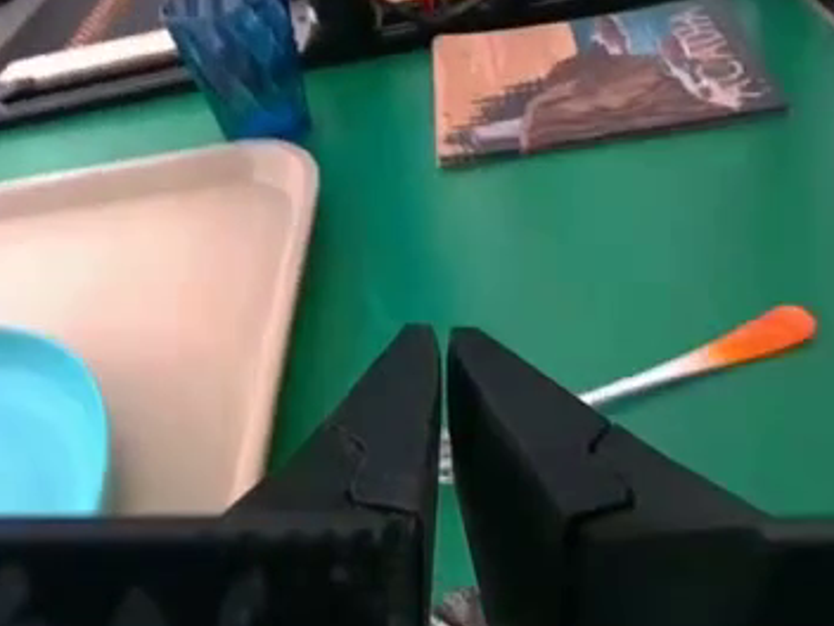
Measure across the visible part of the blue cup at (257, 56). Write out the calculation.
Physical size ≈ 7.8 cm
Edges: (188, 69), (297, 49)
Size in pixels = √((297 − 188)² + (69 − 49)²) = 111 px
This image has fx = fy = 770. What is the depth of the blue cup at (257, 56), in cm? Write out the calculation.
Distance = focal length × physical size / size in pixels = 770 × 7.8 / 111 = 54.1 cm
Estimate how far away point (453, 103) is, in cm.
54.2
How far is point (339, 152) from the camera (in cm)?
54.4
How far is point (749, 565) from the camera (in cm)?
3.8
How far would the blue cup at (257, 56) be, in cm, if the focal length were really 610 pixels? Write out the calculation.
Distance = focal length × physical size / size in pixels = 610 × 7.8 / 111 = 42.9 cm
